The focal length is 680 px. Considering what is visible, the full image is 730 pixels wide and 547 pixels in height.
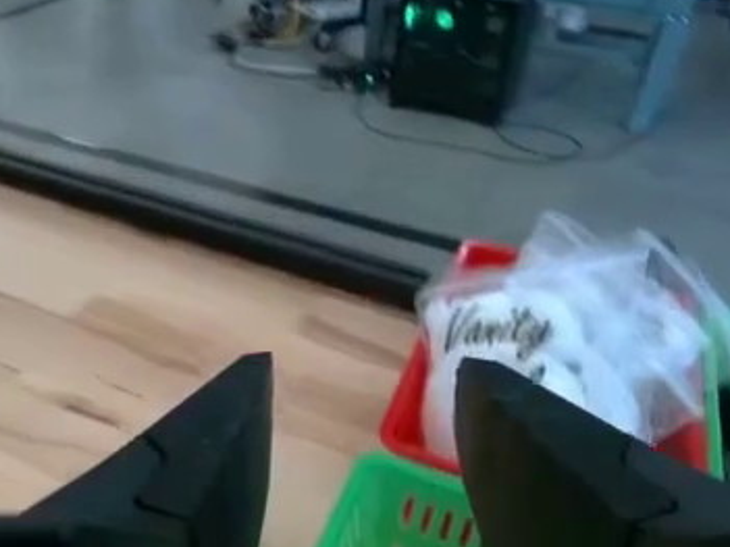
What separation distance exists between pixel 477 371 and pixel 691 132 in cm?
324.1

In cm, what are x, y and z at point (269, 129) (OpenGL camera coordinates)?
(-38.6, 57.3, -267.6)

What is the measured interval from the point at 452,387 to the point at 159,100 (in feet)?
9.25

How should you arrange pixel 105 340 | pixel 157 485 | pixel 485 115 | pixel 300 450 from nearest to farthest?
1. pixel 157 485
2. pixel 300 450
3. pixel 105 340
4. pixel 485 115

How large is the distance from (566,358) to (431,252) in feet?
5.93

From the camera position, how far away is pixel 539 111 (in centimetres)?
304.8

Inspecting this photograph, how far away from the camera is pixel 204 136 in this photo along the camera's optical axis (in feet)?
8.50

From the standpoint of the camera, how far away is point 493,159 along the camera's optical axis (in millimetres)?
2623

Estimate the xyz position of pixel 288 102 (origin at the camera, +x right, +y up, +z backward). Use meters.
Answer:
(-0.339, 0.740, -2.913)

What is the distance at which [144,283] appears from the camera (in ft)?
1.31

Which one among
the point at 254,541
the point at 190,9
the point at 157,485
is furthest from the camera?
the point at 190,9

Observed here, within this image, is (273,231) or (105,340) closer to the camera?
(105,340)

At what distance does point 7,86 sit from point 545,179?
228.3 centimetres

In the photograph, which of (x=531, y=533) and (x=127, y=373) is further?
(x=127, y=373)

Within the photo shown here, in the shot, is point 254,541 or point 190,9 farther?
point 190,9

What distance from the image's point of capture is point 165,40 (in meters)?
3.47

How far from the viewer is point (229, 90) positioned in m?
2.99

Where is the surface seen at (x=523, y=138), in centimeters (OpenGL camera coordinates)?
(63.0, 54.8, -280.5)

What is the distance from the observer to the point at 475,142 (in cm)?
273.7

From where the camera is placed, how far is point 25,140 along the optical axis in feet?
7.95

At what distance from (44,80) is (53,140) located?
633 millimetres

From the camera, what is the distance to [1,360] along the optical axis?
33.4 centimetres

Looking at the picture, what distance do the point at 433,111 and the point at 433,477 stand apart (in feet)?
9.46
